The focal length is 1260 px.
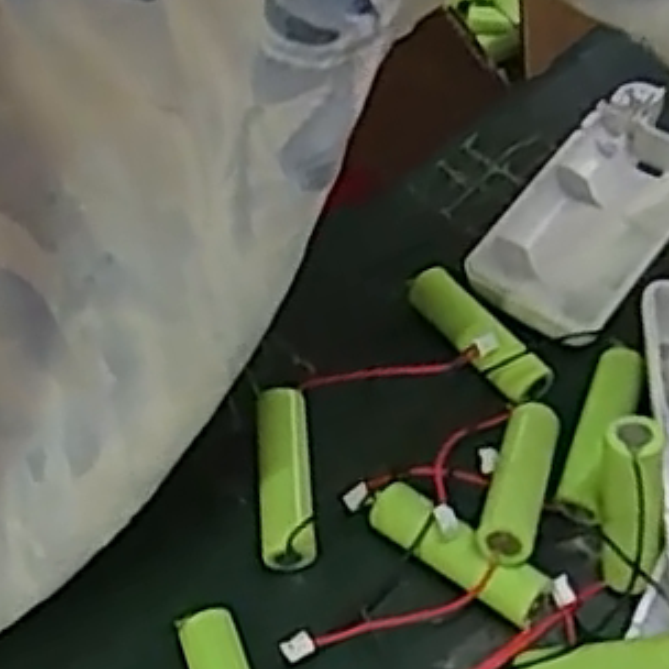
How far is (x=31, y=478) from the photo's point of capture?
0.28 metres

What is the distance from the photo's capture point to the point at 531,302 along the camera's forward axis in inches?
14.48

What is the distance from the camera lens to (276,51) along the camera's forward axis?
0.659 ft

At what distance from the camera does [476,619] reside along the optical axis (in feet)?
1.07

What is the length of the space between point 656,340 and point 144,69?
16.3 cm

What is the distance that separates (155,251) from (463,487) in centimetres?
12.4

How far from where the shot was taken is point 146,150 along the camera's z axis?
24.2 cm

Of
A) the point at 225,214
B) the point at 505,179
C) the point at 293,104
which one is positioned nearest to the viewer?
the point at 293,104

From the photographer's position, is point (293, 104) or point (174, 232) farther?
point (174, 232)

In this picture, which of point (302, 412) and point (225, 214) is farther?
point (302, 412)

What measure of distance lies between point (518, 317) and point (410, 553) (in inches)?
3.07

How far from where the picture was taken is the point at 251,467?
0.35m

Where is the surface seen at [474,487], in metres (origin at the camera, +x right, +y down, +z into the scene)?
(0.037, 0.040, 0.335)

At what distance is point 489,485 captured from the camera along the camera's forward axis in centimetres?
33.1

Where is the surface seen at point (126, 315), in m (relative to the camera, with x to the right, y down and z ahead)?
(-0.043, -0.004, 0.258)

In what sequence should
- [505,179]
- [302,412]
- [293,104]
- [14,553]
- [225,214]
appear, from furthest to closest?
[505,179], [302,412], [14,553], [225,214], [293,104]

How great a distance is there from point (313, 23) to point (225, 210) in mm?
47

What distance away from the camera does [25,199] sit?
24.8 cm

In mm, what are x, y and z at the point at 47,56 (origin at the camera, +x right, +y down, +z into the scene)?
(-52, -50, 226)

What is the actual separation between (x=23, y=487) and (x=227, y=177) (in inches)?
3.75

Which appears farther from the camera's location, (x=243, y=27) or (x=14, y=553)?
(x=14, y=553)

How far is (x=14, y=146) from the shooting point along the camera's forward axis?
239 mm

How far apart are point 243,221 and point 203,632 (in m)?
0.14
